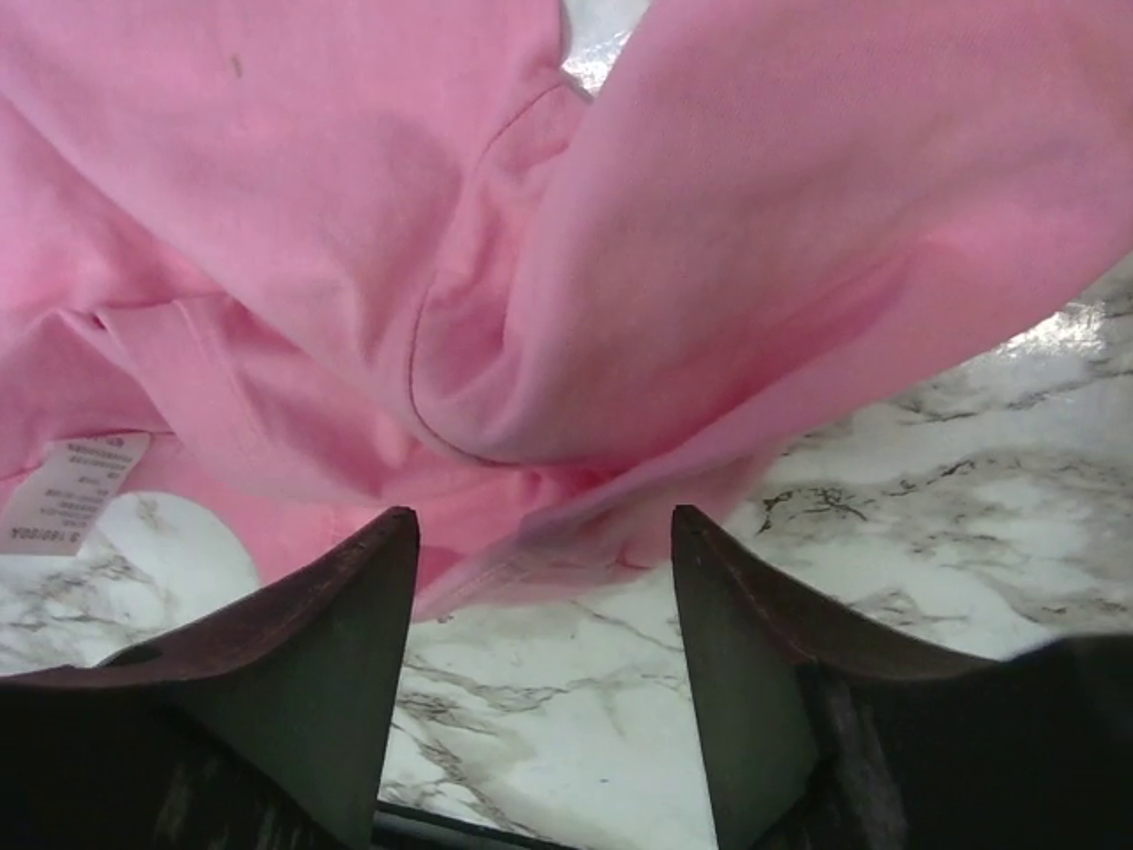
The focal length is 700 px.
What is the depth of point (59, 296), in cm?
19.8
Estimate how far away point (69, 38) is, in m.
0.165
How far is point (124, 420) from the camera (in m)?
0.223
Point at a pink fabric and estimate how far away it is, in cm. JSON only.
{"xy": [331, 247], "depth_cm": 15.2}
